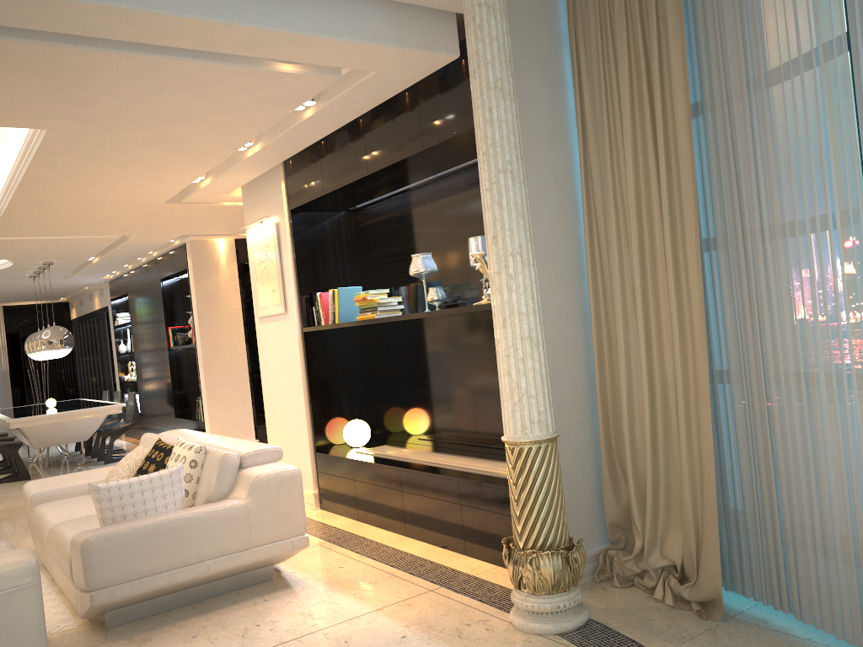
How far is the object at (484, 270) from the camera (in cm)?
408.6
